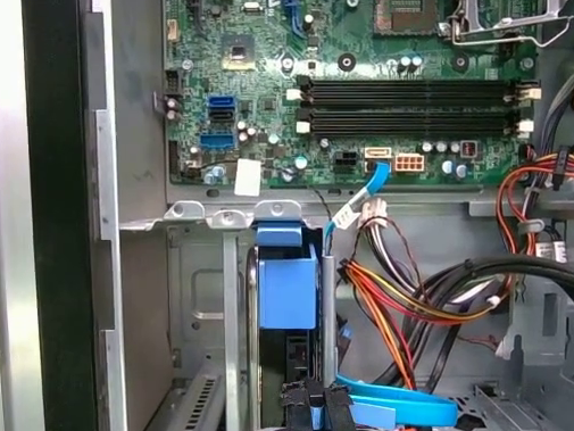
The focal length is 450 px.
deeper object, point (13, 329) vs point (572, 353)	Point (13, 329).
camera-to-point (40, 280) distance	15 centimeters.
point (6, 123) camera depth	32 centimeters.
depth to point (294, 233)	16 centimeters.
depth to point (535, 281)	27 centimeters.
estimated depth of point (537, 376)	30 centimeters.
